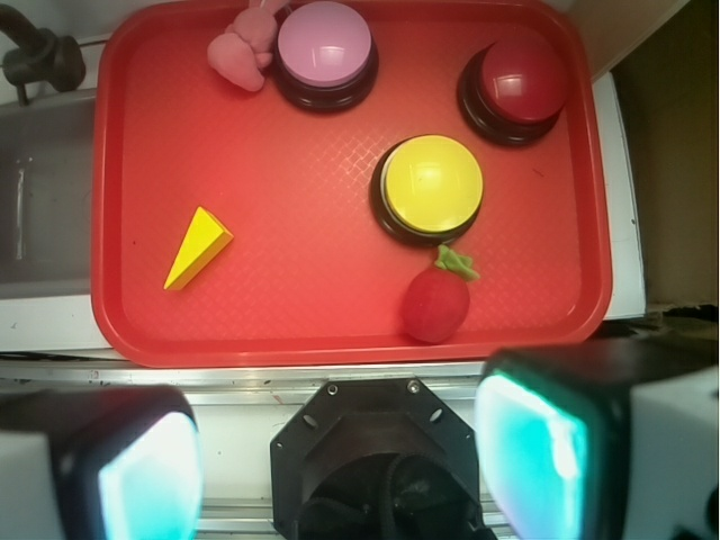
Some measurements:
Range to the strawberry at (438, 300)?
25.6 centimeters
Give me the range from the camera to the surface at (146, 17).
29.5 centimeters
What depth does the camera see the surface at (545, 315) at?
29.3 centimeters
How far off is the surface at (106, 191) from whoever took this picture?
28.3 centimeters
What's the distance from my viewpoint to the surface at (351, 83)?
27.6 centimeters
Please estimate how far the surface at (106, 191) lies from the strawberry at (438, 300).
26.7 centimeters
